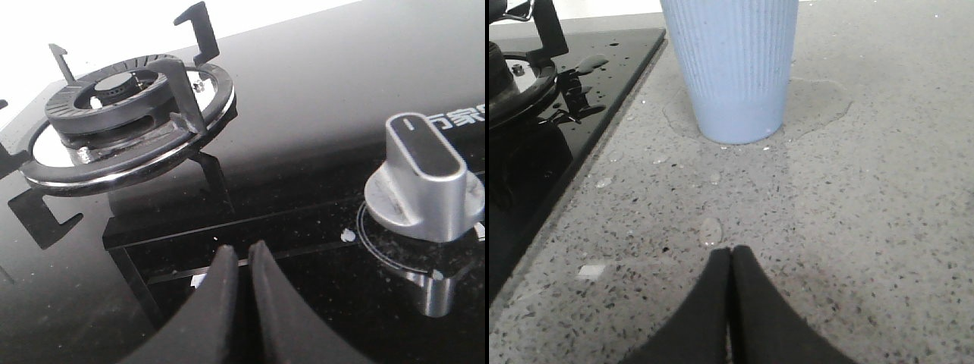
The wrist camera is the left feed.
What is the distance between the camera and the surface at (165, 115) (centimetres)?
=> That's 30cm.
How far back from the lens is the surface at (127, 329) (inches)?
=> It's roughly 6in from the lens.
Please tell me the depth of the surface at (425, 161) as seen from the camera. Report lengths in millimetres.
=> Approximately 136mm.
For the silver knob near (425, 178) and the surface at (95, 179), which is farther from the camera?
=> The surface at (95, 179) is further away.
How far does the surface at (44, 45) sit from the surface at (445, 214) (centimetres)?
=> Estimated: 57cm.
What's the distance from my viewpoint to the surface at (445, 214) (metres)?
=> Roughly 0.13m.
